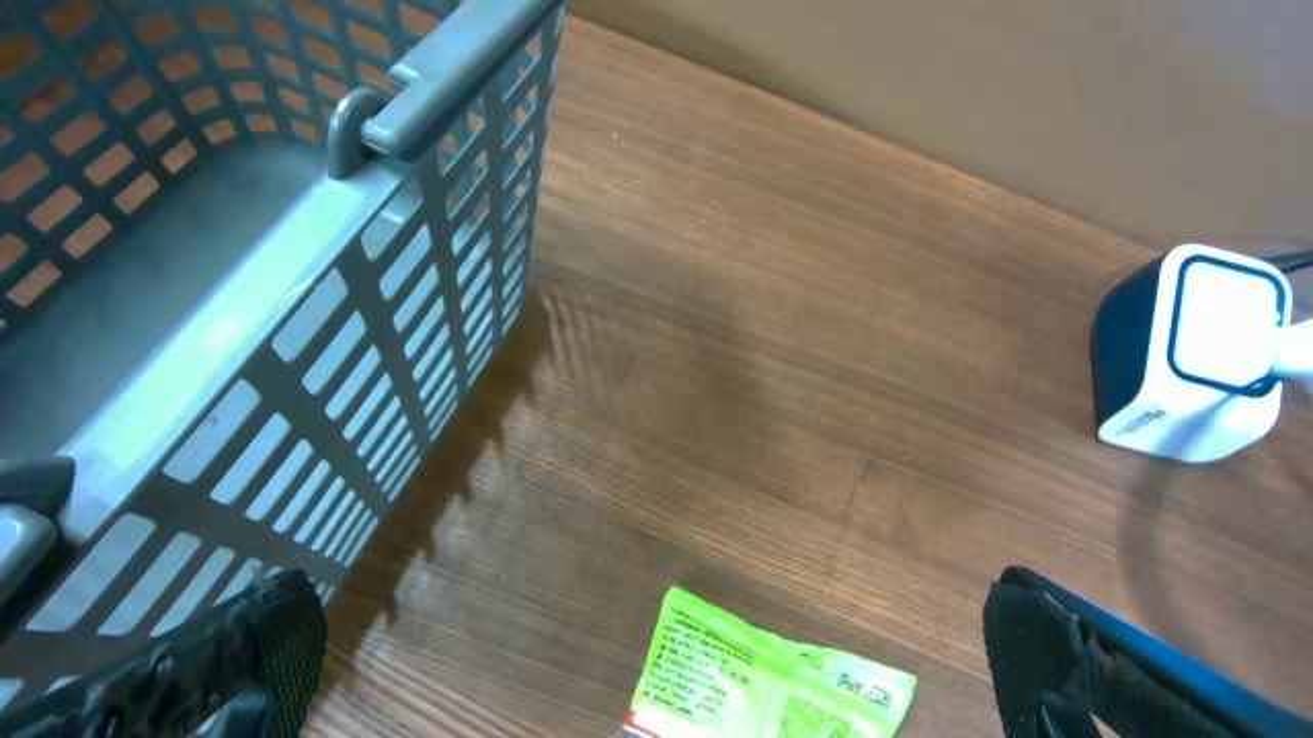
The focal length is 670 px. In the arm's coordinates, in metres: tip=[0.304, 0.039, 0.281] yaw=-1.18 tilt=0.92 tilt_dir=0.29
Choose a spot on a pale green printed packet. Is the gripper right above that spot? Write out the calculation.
Pale green printed packet: at (735, 683)
Going straight down, the gripper lands at: (585, 674)
Error right in the picture ~ 0.076 m
Error up in the picture ~ -0.004 m
Picture right, in the arm's axes = (cos(yaw), sin(yaw)) = (cos(-1.18), sin(-1.18)) = (0.381, -0.925)
Picture up, in the arm's axes = (-sin(yaw), cos(yaw)) = (0.925, 0.381)
Move = error right * picture right + error up * picture up = 0.076 * (0.381, -0.925) + (-0.004) * (0.925, 0.381) = (0.025, -0.072) m
Goal = tip + move = (0.304, 0.039) + (0.025, -0.072) = (0.329, -0.033) m
Distance to move = sqrt(0.025**2 + (-0.072)**2) = 0.076 m
Lined up (within 0.02 m)? 0.076 >= 0.02, so no
